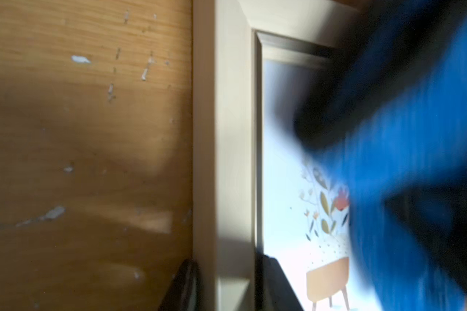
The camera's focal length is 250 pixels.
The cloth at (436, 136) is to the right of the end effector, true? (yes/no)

Yes.

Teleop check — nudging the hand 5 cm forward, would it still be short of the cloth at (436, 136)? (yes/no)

No.

